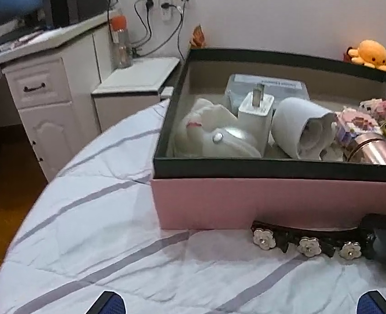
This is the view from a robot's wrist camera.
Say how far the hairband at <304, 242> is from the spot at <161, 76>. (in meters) 1.108 m
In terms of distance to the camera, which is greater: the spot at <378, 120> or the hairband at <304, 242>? the spot at <378, 120>
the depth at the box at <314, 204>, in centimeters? 16.6 cm
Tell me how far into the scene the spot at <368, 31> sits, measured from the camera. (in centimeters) 108.4 cm
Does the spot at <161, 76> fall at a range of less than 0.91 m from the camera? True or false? false
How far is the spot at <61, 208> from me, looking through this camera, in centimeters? 20.8 cm
